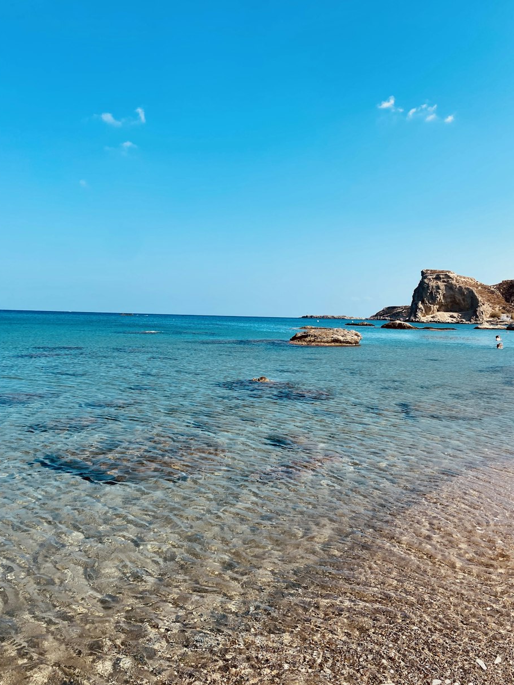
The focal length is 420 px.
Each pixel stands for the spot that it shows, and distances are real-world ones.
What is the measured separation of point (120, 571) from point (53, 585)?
718 millimetres

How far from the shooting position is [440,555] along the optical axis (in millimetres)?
5591

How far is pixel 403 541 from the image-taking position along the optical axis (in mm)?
5933

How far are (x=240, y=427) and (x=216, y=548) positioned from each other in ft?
21.0

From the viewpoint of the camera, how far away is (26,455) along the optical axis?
9.21 meters

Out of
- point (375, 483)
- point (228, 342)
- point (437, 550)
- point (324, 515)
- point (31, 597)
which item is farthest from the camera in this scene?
point (228, 342)

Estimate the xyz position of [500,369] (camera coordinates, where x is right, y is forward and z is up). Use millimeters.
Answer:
(17448, 30456, -1970)

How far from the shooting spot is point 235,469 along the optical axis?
873 cm

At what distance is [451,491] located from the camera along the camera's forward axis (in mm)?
7855

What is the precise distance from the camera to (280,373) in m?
24.4

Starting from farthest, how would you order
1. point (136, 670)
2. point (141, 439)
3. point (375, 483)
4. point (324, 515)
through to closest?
point (141, 439) > point (375, 483) > point (324, 515) > point (136, 670)

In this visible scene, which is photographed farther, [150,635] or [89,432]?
[89,432]

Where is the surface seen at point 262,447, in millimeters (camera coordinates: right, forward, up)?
(141, 10242, -2574)

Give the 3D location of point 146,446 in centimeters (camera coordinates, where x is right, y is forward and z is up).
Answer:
(-266, 1016, -252)

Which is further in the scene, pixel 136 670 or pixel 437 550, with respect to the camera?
pixel 437 550

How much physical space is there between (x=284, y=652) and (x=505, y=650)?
201cm

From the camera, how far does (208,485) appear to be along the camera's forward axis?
25.6 ft

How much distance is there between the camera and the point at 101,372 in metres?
23.4

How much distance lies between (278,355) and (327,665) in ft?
104

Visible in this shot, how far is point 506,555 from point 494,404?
1295 cm

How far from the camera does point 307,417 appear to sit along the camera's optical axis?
1354 cm

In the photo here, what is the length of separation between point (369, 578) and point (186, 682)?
2.46 metres

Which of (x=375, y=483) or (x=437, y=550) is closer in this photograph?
(x=437, y=550)
